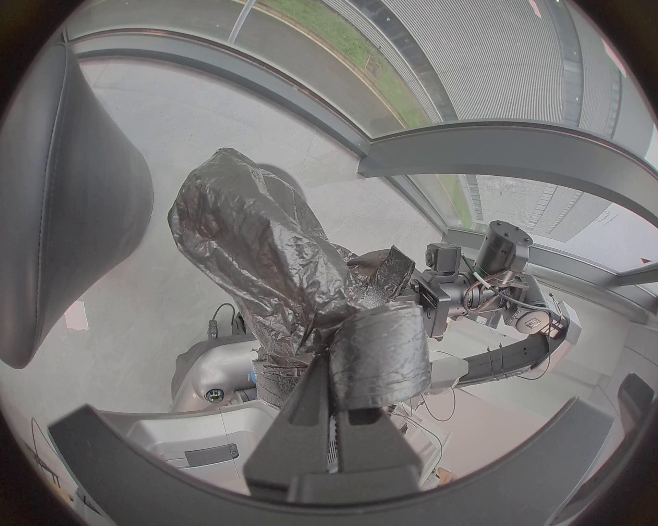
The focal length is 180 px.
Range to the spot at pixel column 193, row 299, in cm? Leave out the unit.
47.4
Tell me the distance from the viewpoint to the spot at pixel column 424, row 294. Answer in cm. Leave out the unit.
18.5
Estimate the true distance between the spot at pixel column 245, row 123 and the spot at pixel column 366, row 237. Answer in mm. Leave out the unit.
710
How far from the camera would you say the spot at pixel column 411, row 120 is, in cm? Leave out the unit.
49.0
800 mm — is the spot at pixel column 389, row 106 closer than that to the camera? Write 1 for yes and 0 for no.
1
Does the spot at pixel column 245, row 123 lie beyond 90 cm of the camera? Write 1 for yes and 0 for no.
0
